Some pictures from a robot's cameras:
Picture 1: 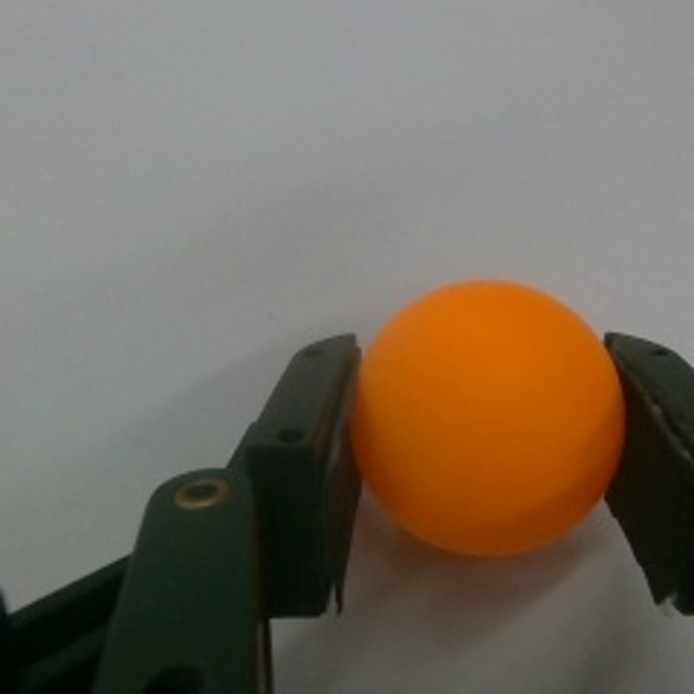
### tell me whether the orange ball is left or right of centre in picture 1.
Right.

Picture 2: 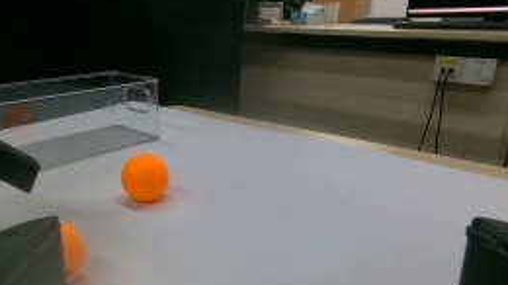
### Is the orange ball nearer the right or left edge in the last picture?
Left.

